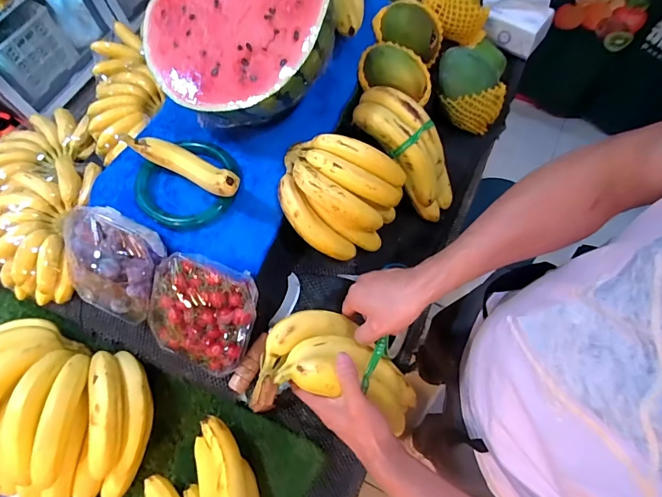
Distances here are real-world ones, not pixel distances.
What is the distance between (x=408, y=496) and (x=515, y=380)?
158 mm

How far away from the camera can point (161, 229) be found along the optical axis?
0.551 metres

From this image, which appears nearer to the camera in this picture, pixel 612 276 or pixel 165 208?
pixel 612 276

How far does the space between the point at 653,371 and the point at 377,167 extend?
1.273 feet

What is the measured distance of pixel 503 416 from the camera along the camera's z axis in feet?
1.352

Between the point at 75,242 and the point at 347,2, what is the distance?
53.9 cm

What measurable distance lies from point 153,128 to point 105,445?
44.6 centimetres

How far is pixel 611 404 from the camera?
28.0 cm

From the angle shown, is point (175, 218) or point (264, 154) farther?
point (264, 154)

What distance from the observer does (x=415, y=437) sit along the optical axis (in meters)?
1.309

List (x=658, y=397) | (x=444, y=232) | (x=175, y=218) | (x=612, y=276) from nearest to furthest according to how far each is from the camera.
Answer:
1. (x=658, y=397)
2. (x=612, y=276)
3. (x=175, y=218)
4. (x=444, y=232)

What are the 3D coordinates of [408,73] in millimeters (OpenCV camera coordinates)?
(133, -299, 682)

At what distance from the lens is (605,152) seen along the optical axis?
0.381 m

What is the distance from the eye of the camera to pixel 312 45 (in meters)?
0.506

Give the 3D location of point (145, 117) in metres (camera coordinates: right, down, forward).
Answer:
(-0.311, -0.220, 0.670)

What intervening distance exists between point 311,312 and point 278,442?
222 mm

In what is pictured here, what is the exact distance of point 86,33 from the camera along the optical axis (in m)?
1.828

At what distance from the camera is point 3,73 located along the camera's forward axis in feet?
5.372

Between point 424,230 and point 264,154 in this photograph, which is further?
point 424,230

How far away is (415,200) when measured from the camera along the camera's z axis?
2.260 ft

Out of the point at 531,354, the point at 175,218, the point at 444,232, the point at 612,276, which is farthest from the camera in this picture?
the point at 444,232

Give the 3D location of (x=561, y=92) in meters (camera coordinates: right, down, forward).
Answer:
(0.969, -0.656, 1.680)

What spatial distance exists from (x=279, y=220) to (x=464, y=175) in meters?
0.397
